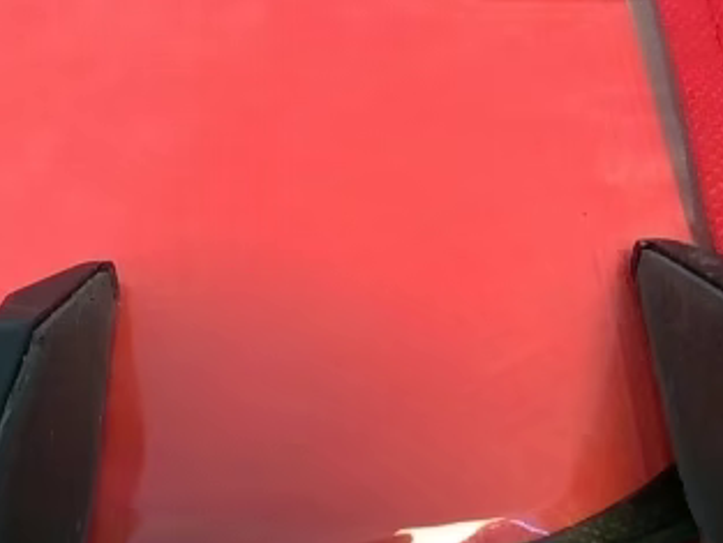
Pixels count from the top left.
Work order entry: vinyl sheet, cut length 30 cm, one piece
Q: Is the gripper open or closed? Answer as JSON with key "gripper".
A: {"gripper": "open"}
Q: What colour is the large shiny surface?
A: The large shiny surface is red.
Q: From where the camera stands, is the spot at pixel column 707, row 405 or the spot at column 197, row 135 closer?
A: spot at pixel column 707, row 405
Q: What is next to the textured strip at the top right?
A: A thin grey edge is next to the textured strip.
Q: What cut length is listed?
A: The listed cut length is 30 cm.
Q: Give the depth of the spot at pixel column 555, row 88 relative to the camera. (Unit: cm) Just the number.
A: 14.4
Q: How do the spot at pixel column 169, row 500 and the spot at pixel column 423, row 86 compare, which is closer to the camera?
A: spot at pixel column 169, row 500
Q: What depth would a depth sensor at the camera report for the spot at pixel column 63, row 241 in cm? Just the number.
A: 13.2
